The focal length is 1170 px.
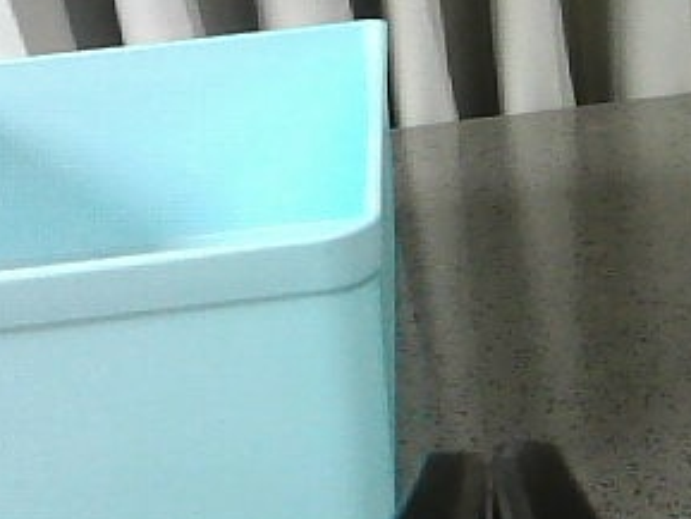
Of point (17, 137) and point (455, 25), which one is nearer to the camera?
point (17, 137)

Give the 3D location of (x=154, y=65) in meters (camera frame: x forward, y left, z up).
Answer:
(0.579, 0.090, 0.093)

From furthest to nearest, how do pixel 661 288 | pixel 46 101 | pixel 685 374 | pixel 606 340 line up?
pixel 46 101 > pixel 661 288 > pixel 606 340 > pixel 685 374

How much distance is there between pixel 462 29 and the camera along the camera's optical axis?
0.763 metres

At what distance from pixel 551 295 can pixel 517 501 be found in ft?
1.279

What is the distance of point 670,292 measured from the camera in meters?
0.466

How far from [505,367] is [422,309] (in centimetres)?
6.9

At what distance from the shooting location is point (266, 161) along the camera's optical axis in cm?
59.3

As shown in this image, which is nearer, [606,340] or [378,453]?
[378,453]

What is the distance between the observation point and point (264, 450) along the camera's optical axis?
307 millimetres

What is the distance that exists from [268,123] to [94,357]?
0.997 ft

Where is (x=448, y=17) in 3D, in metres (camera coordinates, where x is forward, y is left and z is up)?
(0.758, -0.066, 0.157)

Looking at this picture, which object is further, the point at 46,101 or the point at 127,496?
the point at 46,101

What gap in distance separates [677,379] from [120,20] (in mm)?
505

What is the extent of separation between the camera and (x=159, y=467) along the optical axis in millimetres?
310

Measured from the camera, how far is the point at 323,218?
0.603 meters

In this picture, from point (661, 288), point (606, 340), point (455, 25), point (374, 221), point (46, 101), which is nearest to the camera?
point (374, 221)

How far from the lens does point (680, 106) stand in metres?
0.716

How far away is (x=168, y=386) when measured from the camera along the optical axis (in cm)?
30.0

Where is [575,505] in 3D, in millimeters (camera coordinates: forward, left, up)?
(98, -19, -21)

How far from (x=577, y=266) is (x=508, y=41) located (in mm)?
281

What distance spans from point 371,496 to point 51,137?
0.336m

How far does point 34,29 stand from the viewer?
2.540 ft
